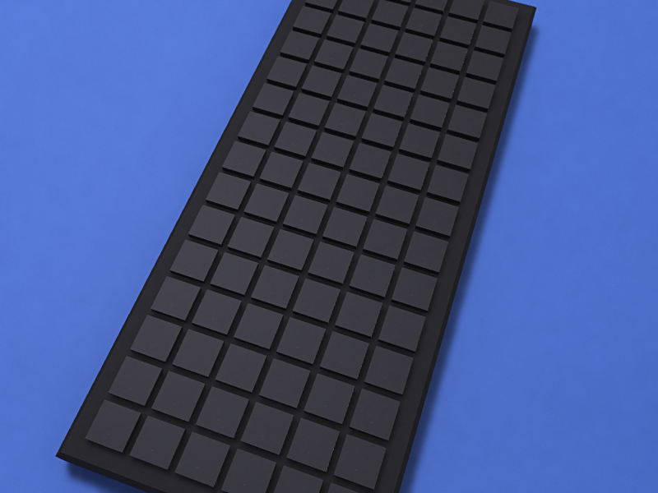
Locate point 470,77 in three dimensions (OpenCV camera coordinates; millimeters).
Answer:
(73, -87, 345)

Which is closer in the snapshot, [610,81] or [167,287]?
[167,287]

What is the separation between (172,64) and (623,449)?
0.291m

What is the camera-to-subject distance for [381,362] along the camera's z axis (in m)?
0.273

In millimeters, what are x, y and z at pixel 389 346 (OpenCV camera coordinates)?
(25, 42, 279)

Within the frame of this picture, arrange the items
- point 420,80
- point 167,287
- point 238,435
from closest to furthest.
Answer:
point 238,435 → point 167,287 → point 420,80

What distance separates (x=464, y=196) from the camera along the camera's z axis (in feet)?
1.025

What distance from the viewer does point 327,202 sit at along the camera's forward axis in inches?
12.21

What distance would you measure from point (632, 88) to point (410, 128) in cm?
13.1

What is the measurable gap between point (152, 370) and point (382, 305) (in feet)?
0.326

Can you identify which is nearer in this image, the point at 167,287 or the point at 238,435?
the point at 238,435

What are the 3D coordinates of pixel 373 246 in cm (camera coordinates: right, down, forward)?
(2.0, 0.0, 29.7)

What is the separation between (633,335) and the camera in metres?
0.297

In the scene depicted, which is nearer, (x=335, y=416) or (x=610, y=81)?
(x=335, y=416)

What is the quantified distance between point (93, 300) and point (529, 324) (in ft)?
0.644

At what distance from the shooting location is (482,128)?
32.7cm

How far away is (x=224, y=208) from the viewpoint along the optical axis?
0.308 metres

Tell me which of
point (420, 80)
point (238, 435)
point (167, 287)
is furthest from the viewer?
point (420, 80)

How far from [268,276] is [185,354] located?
0.048 metres

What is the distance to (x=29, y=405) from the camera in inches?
11.04

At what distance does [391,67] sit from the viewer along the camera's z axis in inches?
13.53

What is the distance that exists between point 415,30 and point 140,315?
20.5 cm

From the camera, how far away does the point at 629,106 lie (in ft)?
1.165
